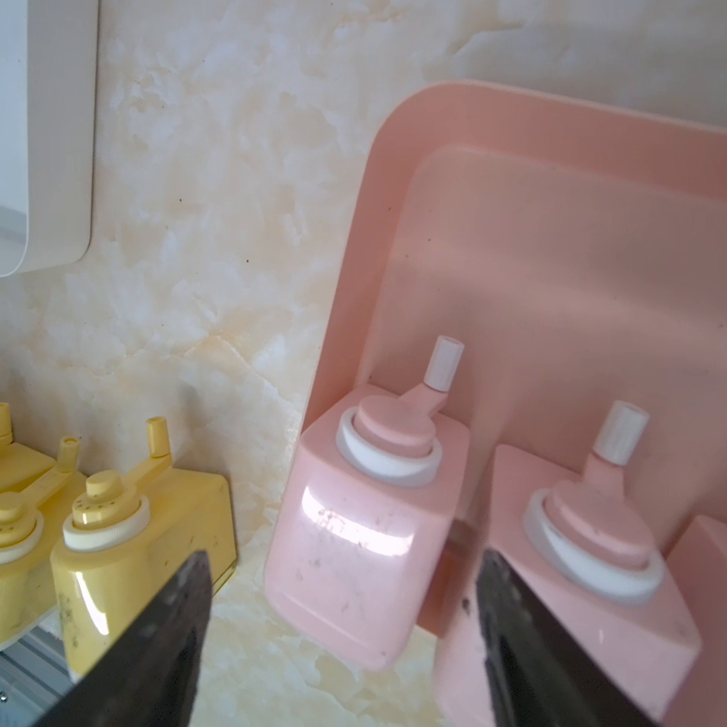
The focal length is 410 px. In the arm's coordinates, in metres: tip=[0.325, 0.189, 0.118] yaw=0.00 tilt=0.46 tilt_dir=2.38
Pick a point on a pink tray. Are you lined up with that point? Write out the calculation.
Pink tray: at (693, 271)
Spot straight below the gripper: (377, 519)
Gap right in the image ≈ 0.097 m
Gap up in the image ≈ 0.069 m
Image right, in the arm's axes = (cos(yaw), sin(yaw)) = (cos(0.00), sin(0.00)) = (1.000, 0.000)
Image up, in the arm's axes = (-sin(yaw), cos(yaw)) = (0.000, 1.000)
Move = gap right × image right + gap up × image up = 0.097 × (1.000, 0.000) + 0.069 × (0.000, 1.000) = (0.097, 0.069) m
New position = tip + move = (0.325, 0.189) + (0.097, 0.069) = (0.422, 0.258) m
Distance to move = √(0.097² + 0.069²) = 0.119 m
Lined up (within 0.02 m)? 0.119 ≥ 0.02, so no
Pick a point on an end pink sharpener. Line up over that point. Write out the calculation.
End pink sharpener: at (378, 465)
Spot straight below the gripper: (377, 519)
Gap right in the image ≈ -0.001 m
Gap up in the image ≈ 0.014 m
Image right, in the arm's axes = (cos(yaw), sin(yaw)) = (cos(0.00), sin(0.00)) = (1.000, 0.000)
Image up, in the arm's axes = (-sin(yaw), cos(yaw)) = (0.000, 1.000)
Move = gap right × image right + gap up × image up = -0.001 × (1.000, 0.000) + 0.014 × (0.000, 1.000) = (-0.001, 0.014) m
New position = tip + move = (0.325, 0.189) + (-0.001, 0.014) = (0.324, 0.203) m
Distance to move = √((-0.001)² + 0.014²) = 0.014 m
Lined up to begin with (within 0.02 m)? 0.014 < 0.02, so yes
